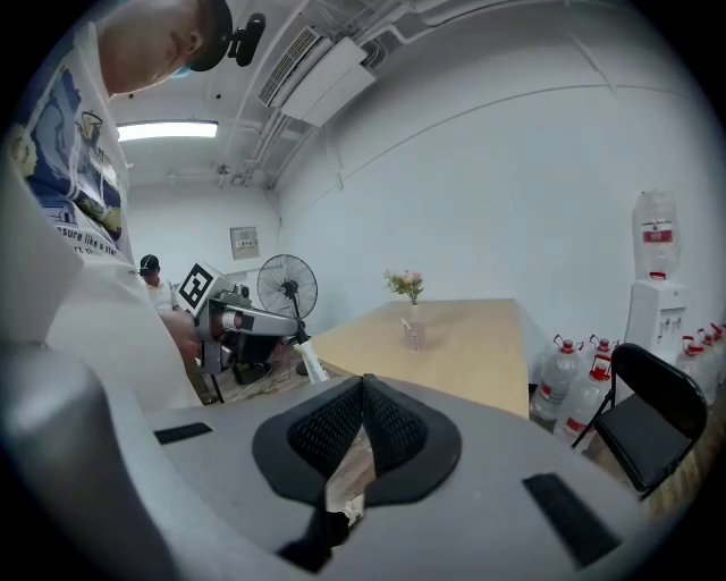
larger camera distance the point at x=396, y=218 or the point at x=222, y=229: the point at x=222, y=229
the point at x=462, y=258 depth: 4 feet
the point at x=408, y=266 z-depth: 5 feet
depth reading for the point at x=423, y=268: 4 feet
